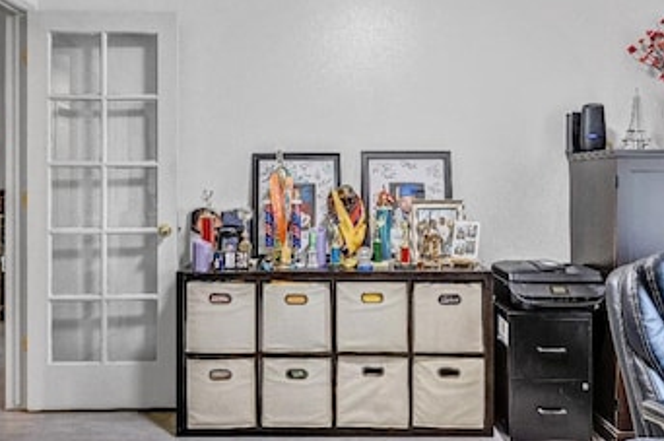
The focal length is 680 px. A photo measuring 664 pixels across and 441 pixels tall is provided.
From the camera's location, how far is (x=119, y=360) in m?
3.91

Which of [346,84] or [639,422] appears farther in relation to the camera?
[346,84]

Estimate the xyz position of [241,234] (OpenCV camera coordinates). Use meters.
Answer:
(-0.49, 0.07, 3.73)

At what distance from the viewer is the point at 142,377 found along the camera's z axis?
3.89m

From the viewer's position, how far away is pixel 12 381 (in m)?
3.90

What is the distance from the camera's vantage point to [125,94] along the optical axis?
12.5 ft

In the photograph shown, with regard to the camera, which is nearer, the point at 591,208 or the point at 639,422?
the point at 639,422

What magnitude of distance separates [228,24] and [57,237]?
1.55m

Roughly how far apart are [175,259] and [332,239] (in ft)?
2.95

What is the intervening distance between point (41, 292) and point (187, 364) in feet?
3.23

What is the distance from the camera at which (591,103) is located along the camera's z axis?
3.84m

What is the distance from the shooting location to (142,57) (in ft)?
12.6

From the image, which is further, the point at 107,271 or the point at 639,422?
the point at 107,271

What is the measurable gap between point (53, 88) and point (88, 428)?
72.8 inches

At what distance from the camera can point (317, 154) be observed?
12.8ft

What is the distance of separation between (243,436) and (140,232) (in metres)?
1.24

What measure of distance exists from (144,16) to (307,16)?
2.99ft

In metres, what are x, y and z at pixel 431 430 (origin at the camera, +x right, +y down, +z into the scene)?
(0.50, 1.04, 3.51)

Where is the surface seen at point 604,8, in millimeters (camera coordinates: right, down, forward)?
(1576, -1226, 3891)

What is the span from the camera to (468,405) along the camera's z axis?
139 inches

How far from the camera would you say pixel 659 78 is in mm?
3930
